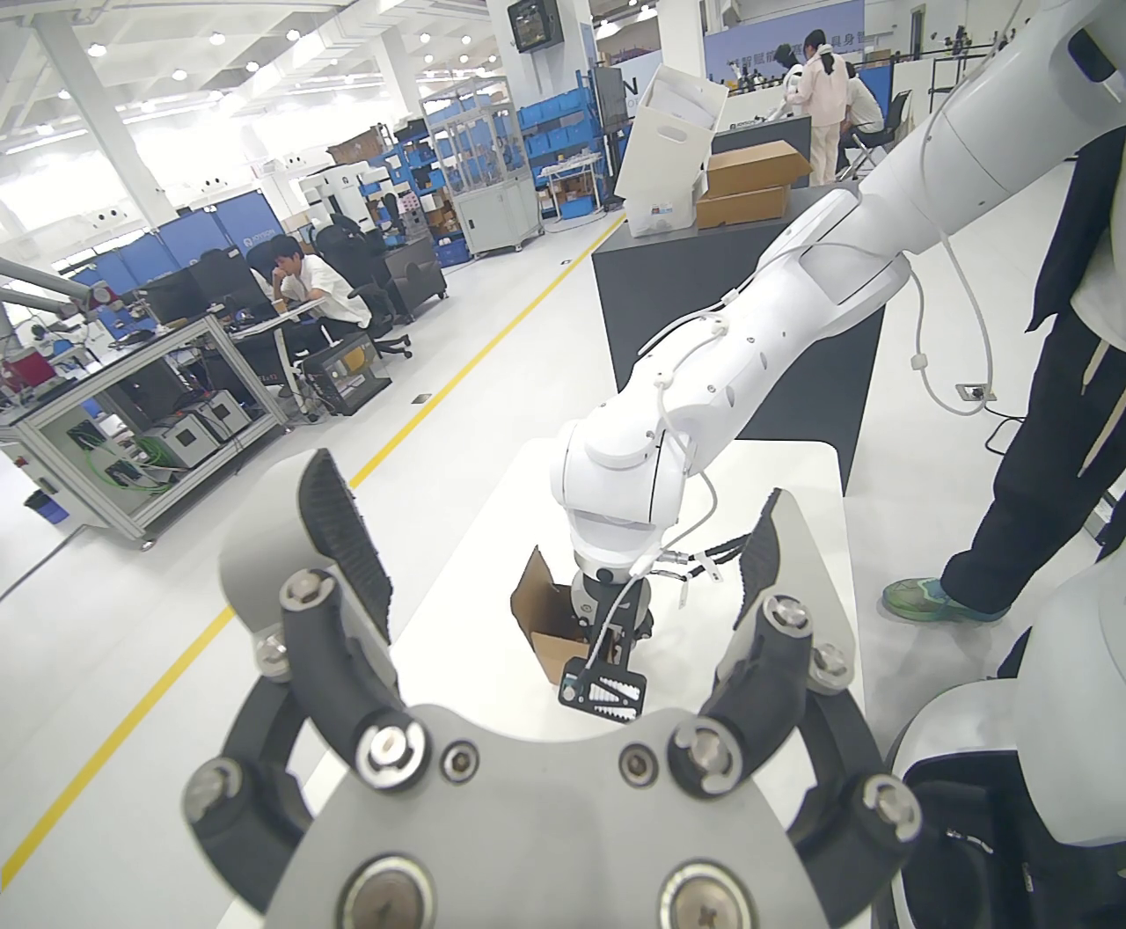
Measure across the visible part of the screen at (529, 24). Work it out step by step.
Actual size ≈ 70.9 cm
Edges: (511, 29), (560, 18)
Size in the image = √((560 - 511)² + (29 - 18)²) = 50 px
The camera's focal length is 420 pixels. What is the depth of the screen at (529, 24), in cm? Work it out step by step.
Depth = focal length · actual size / size in the image = 420 · 70.9 / 50 = 595.6 cm
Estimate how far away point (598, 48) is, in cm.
632.5
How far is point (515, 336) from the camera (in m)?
3.32
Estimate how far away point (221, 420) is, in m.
2.67
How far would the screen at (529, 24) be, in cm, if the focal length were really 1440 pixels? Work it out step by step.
Depth = focal length · actual size / size in the image = 1440 · 70.9 / 50 = 2041.9 cm
